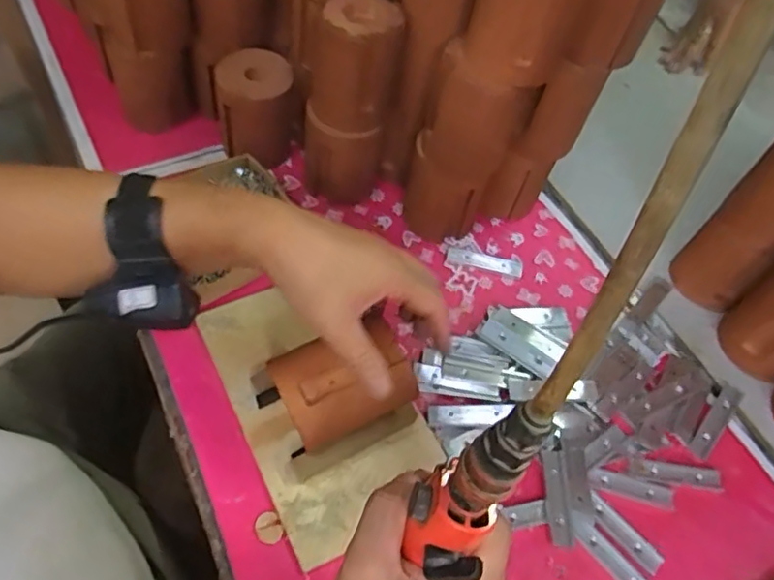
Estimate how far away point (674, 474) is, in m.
0.526
